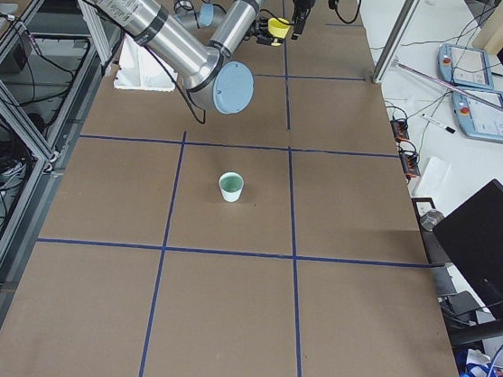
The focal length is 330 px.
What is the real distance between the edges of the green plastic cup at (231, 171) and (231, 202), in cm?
10.2
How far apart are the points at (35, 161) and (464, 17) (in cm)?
267.0
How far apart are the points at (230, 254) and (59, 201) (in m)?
0.60
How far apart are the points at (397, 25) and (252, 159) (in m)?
0.73
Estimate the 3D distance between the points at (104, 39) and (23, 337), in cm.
107.6
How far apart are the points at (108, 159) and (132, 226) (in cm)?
29.1
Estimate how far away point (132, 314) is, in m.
0.92
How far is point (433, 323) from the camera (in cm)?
90.3
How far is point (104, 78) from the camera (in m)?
1.45
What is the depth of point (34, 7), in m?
1.87
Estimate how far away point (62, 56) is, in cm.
265.9
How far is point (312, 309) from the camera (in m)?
0.92
